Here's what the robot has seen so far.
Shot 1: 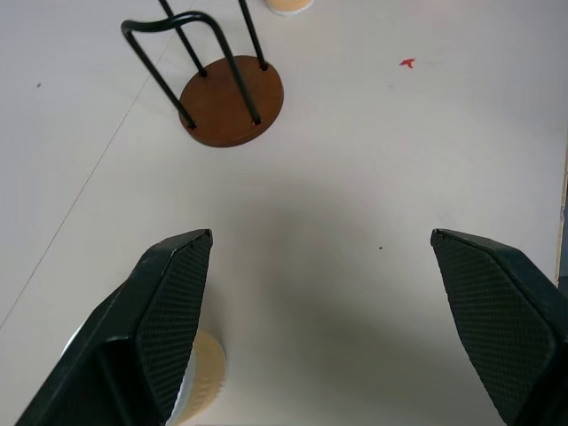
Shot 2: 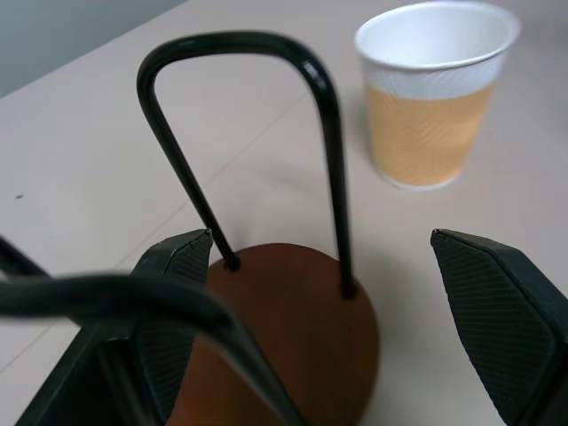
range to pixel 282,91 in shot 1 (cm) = 34
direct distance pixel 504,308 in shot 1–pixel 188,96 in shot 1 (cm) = 35
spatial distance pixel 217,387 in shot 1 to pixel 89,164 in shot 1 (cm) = 26
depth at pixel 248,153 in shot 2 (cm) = 29
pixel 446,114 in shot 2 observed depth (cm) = 18
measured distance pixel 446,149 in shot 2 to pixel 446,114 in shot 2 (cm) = 3
